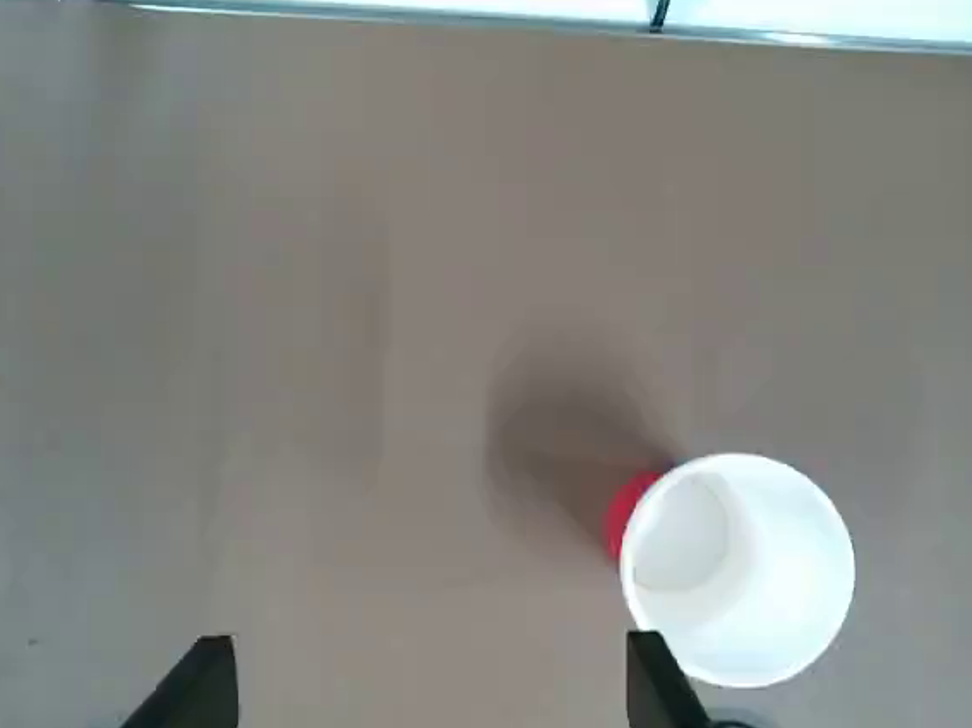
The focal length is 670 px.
how far r the fingers from the red cup at (732, 564)
(in cm) Just the number. 16.7
